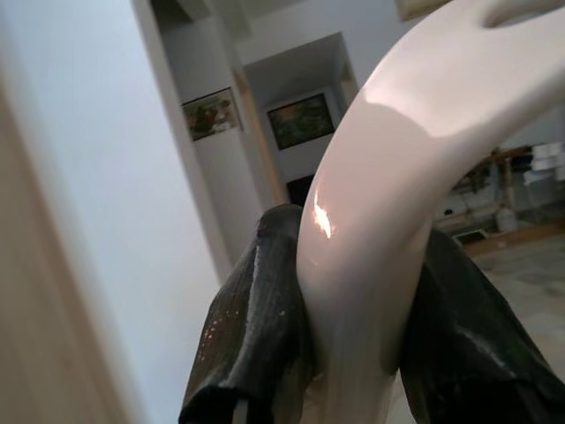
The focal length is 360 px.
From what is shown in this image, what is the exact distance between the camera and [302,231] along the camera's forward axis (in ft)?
0.205

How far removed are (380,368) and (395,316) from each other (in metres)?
0.014

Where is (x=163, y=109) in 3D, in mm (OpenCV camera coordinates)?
(-316, -259, 946)

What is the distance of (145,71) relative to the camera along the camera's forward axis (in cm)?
92.9

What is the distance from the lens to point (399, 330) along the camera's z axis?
0.065 meters

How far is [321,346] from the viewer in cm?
6.4

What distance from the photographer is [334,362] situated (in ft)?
0.214

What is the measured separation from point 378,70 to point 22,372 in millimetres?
1085

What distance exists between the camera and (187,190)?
96.1 centimetres

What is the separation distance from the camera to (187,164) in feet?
3.296

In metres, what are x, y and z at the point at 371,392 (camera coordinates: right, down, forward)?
(0.018, 0.037, 0.072)

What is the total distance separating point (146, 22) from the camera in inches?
40.24

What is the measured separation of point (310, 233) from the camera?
60 millimetres

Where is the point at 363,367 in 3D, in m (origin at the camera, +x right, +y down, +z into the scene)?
(0.015, 0.030, 0.067)

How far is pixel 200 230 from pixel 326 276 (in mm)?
940
